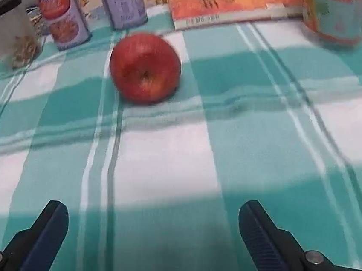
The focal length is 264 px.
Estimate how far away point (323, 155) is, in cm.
16.7
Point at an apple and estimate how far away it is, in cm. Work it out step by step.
Position in the image: (145, 66)
Edges: (135, 33), (155, 103)
Size in pixels = sqrt((155 - 135)**2 + (103 - 33)**2) = 73 px
Real size ~ 6.7 cm
Depth = focal length * real size / size in pixels = 264 * 6.7 / 73 = 24.2 cm
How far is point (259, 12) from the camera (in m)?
0.318
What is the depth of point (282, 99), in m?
0.216
